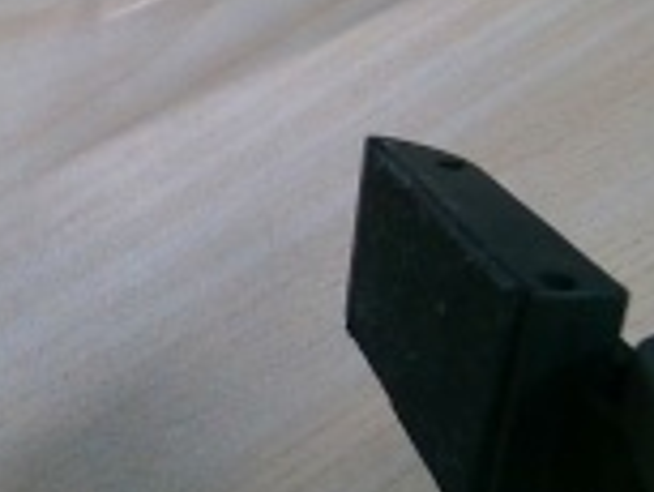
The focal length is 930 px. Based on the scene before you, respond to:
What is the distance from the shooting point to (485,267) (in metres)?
0.085

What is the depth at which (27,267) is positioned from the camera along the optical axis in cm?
13.8

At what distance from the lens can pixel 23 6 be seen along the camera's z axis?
0.162m

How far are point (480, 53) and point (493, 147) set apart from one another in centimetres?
2.1

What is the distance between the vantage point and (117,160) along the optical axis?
15.1cm

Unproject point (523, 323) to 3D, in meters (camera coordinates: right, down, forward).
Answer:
(0.015, 0.006, 0.081)

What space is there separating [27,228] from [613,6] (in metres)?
0.120

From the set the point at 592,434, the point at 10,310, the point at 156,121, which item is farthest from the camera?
the point at 156,121

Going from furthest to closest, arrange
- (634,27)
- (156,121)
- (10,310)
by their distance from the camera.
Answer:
(634,27) → (156,121) → (10,310)

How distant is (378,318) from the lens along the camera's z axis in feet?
0.354

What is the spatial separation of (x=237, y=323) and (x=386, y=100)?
0.052m

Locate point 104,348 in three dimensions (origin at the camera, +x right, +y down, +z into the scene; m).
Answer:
(-0.033, 0.015, 0.135)

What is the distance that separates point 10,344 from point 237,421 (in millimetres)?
35

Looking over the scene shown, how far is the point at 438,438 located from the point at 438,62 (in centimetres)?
9.7

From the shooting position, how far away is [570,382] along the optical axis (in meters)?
0.085

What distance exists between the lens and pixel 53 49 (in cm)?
15.9

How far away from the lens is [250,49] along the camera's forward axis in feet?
0.552

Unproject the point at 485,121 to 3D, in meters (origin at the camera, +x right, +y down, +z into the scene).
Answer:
(0.026, -0.022, 0.172)

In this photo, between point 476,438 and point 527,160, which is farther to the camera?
point 527,160

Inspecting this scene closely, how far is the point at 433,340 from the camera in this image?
3.75 inches

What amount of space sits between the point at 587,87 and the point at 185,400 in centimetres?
9.5

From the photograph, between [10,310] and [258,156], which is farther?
[258,156]
